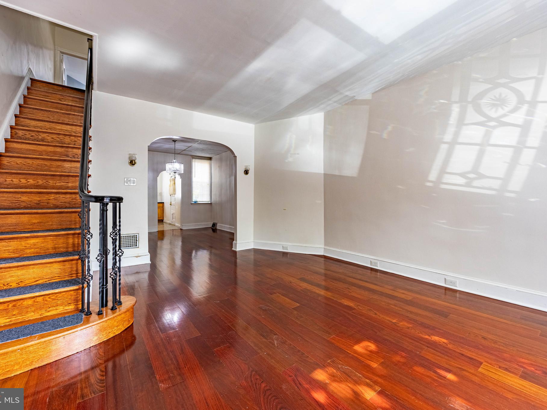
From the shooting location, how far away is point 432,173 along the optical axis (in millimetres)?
3271

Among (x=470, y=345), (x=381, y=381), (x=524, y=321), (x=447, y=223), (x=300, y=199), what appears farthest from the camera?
(x=300, y=199)

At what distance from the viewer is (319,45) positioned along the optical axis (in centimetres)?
259

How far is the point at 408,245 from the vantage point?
3530 mm

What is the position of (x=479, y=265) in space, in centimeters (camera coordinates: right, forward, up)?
(235, 293, -70)

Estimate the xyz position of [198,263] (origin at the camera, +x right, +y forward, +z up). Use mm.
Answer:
(-1248, 4060, -967)

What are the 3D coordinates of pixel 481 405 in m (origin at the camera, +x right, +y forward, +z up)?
(1.11, 1.37, -1.07)

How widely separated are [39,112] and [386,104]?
15.9ft

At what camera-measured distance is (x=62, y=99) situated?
3.70 meters

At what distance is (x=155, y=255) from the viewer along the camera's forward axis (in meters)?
4.56

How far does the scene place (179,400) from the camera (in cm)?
133

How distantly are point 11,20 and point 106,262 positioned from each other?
135 inches

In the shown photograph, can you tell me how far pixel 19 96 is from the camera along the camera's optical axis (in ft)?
10.2

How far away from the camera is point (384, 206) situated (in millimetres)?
3778

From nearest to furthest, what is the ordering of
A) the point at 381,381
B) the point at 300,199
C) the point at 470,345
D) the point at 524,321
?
1. the point at 381,381
2. the point at 470,345
3. the point at 524,321
4. the point at 300,199

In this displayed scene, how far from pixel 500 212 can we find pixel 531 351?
146 centimetres

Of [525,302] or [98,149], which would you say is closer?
[525,302]

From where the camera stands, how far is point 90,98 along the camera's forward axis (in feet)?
9.08

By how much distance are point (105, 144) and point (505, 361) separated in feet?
16.2

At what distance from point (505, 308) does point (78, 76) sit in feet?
34.4

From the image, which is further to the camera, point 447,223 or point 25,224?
point 447,223

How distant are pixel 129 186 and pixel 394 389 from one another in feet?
13.2
